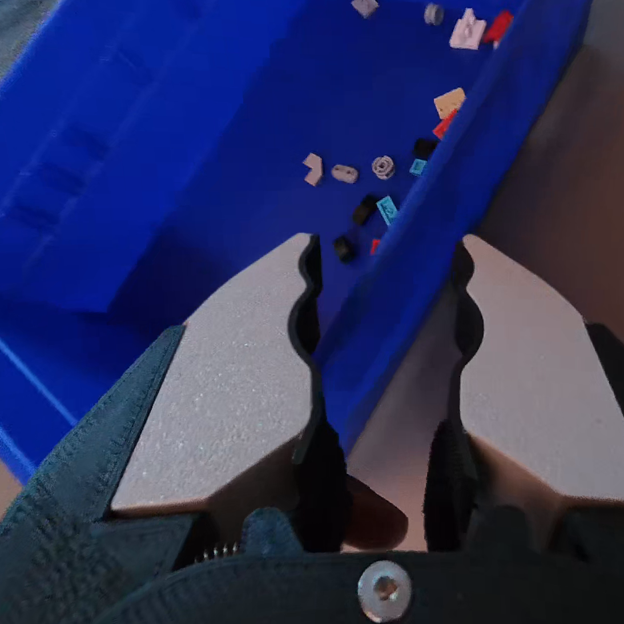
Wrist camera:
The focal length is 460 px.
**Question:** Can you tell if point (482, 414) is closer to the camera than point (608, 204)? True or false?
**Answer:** True

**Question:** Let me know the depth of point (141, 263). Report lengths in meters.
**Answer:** ~0.310 meters

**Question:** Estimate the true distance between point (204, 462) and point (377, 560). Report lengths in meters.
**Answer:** ~0.030 meters

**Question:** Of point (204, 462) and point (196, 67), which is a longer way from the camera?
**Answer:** Point (196, 67)

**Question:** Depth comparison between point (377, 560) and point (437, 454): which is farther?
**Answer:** Point (437, 454)

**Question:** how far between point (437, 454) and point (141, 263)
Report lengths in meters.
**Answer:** ~0.214 meters

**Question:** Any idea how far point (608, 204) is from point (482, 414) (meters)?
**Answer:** ~0.171 meters

